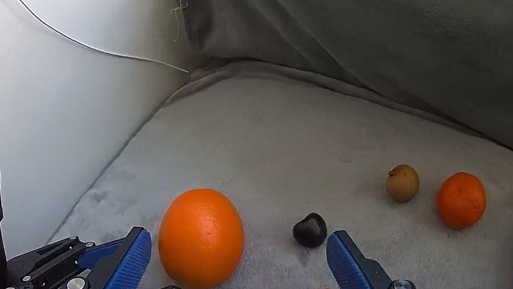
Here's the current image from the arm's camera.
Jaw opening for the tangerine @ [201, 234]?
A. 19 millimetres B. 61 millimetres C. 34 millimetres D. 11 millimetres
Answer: B. 61 millimetres
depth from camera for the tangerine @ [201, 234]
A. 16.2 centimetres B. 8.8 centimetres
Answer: A. 16.2 centimetres
